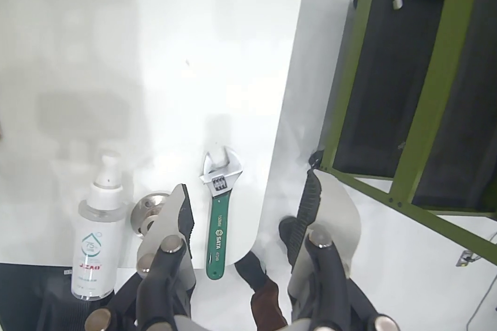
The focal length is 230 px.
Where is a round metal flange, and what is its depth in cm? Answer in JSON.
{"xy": [146, 212], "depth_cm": 21.9}
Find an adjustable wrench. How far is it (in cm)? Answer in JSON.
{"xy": [219, 226], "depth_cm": 24.0}
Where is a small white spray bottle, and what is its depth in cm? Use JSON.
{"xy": [97, 241], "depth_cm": 19.3}
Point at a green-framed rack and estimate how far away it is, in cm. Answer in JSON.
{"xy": [378, 114], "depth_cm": 76.1}
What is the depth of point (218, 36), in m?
0.188
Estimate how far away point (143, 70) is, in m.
0.188
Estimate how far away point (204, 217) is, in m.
0.243
